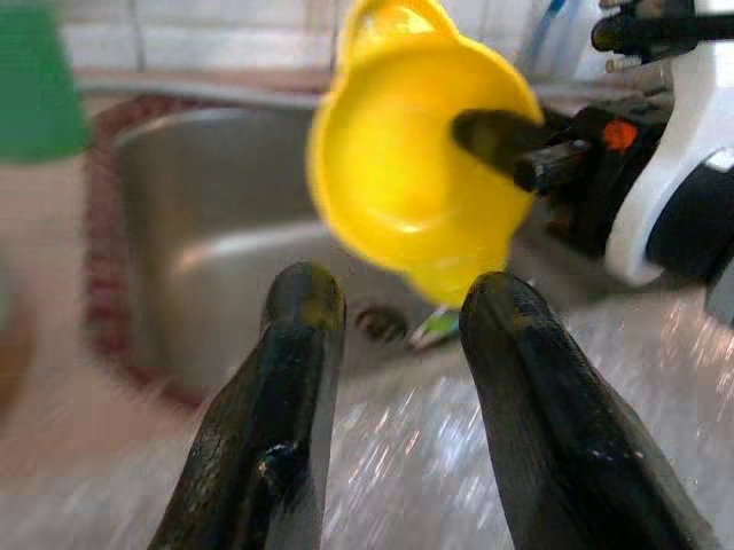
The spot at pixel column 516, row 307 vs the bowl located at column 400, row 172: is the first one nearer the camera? Yes
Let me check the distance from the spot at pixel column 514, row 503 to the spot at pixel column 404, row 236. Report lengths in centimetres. 18.6 centimetres
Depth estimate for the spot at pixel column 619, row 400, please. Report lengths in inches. 2.6 inches
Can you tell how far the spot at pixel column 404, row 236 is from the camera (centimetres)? 24.9 centimetres
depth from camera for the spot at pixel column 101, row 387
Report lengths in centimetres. 15.9 centimetres
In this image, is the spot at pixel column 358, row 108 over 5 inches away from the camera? Yes
